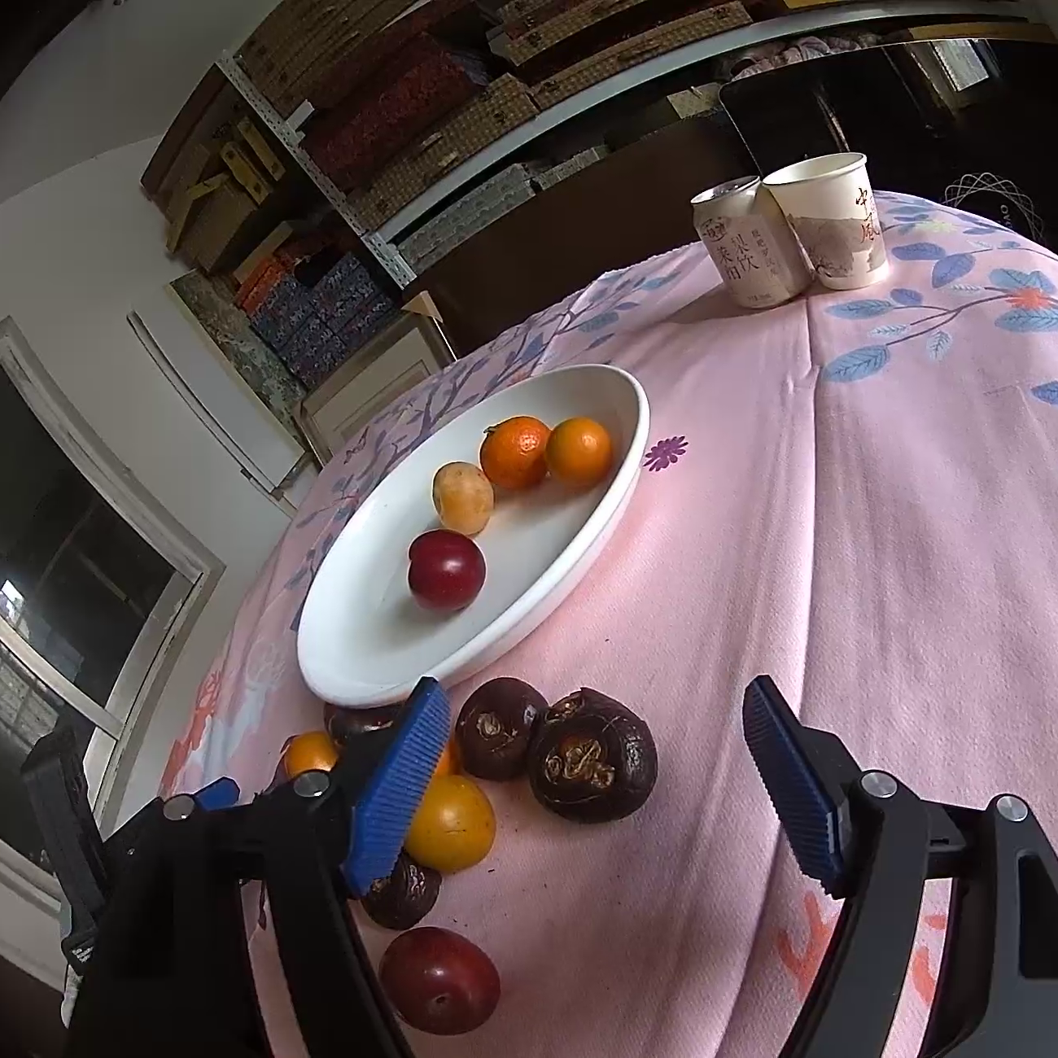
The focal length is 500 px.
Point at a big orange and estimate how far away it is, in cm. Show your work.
Position in the image: (511, 456)
Opposite edges: (509, 489), (517, 416)
Apparent size = √((517 - 509)² + (489 - 416)²) = 73 px
Actual size ≈ 4.3 cm
Depth = focal length · actual size / apparent size = 500 · 4.3 / 73 = 29.5 cm
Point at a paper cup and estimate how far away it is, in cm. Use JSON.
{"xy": [828, 200], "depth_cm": 21.9}
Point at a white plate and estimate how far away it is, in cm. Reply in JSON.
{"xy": [366, 640], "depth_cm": 28.2}
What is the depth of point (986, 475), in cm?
13.9
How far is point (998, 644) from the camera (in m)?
0.108
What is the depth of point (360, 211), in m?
0.963
